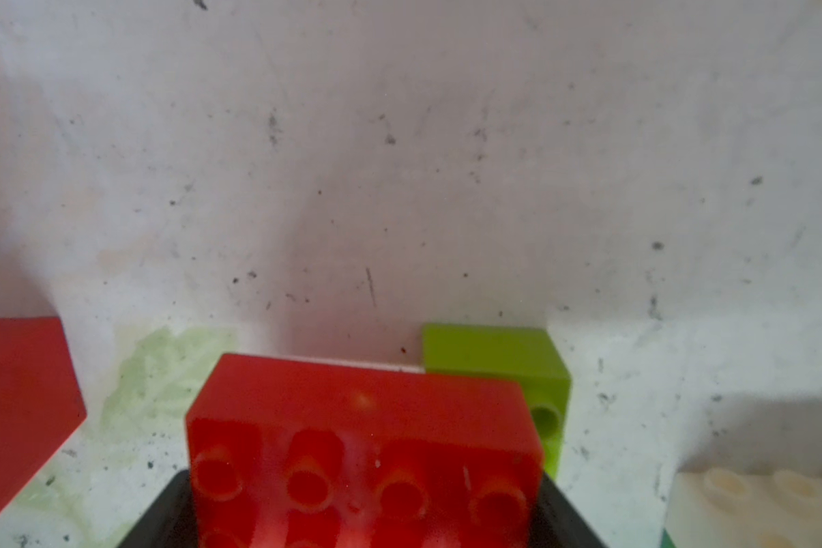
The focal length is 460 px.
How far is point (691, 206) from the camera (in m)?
0.10
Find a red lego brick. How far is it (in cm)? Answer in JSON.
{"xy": [378, 470], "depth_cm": 8.0}
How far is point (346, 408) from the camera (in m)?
0.08
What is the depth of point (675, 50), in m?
0.10
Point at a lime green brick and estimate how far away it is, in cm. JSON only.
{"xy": [515, 353], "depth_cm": 10.8}
